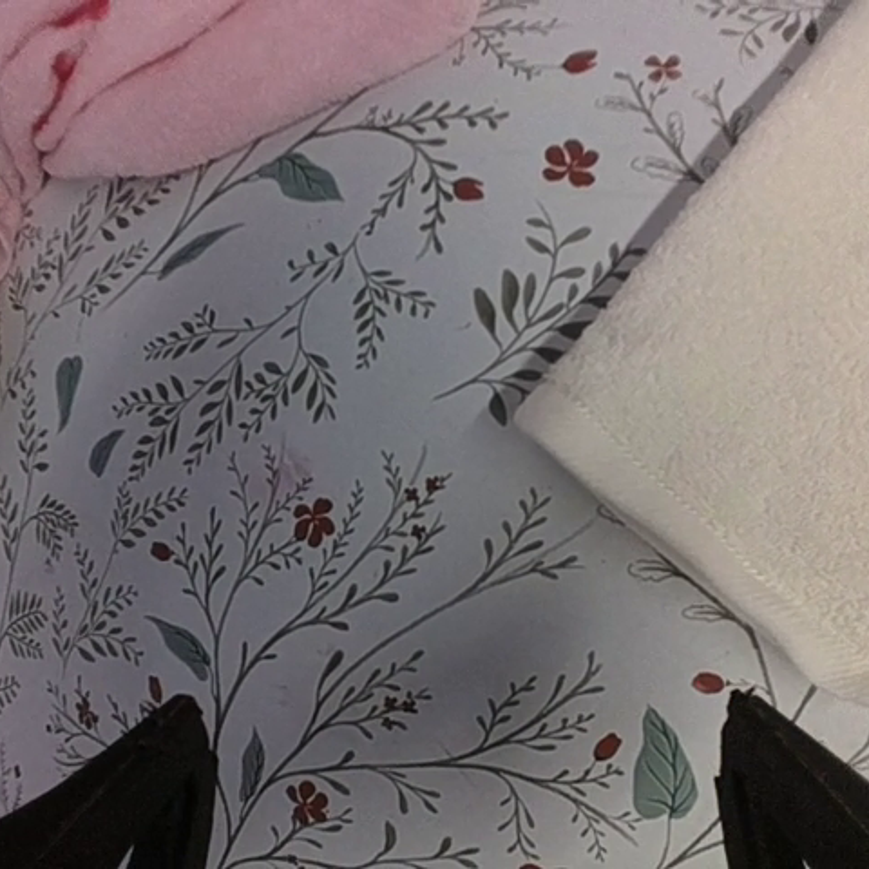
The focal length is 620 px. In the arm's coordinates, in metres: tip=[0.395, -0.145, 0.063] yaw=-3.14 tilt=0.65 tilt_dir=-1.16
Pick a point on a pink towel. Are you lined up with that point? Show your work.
Pink towel: pixel (28, 91)
Spot straight below the gripper: (534, 658)
Gap right in the image ≈ -0.190 m
Gap up in the image ≈ 0.201 m
Image right, in the arm's axes = (cos(yaw), sin(yaw)) = (cos(-3.14), sin(-3.14)) = (-1.000, -0.002)
Image up, in the arm's axes = (-sin(yaw), cos(yaw)) = (0.002, -1.000)
Move = gap right × image right + gap up × image up = -0.190 × (-1.000, -0.002) + 0.201 × (0.002, -1.000) = (0.190, -0.201) m
Target = tip + move = (0.395, -0.145) + (0.190, -0.201) = (0.585, -0.346) m
Length of the move = √(0.190² + (-0.201)²) = 0.277 m
Lined up (within 0.02 m)? 0.277 ≥ 0.02, so no
